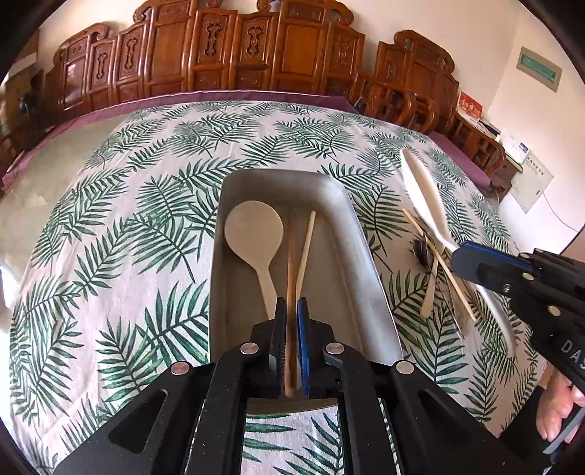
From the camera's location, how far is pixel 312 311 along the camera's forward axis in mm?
190

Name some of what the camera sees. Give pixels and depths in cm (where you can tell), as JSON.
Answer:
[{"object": "thin brown chopstick", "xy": [291, 263]}, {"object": "grey tray", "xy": [339, 204], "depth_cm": 22.4}, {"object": "light chopstick", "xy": [306, 249], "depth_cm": 22.3}, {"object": "pale round-headed spoon", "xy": [253, 230], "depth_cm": 20.1}]

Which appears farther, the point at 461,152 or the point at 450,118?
the point at 450,118

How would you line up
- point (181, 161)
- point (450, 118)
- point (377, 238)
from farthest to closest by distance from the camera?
1. point (450, 118)
2. point (181, 161)
3. point (377, 238)

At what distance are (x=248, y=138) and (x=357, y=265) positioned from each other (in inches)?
11.64

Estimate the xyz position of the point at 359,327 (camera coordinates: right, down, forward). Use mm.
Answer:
(60, 69, 184)

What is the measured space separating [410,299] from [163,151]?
16.29 inches

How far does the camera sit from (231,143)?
1.114ft

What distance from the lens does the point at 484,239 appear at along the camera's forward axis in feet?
1.05

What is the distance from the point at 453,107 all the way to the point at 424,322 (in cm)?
170.7

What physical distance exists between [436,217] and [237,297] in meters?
0.16

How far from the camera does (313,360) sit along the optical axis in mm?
76

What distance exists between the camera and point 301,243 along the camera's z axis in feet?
0.75

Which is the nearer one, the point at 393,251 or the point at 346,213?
the point at 346,213

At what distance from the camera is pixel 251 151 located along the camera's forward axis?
0.33 metres

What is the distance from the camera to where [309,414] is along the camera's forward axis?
13.7 centimetres

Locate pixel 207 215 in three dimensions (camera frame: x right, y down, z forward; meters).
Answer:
(-0.094, -0.037, 0.236)

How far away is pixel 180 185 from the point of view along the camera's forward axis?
10.23 inches
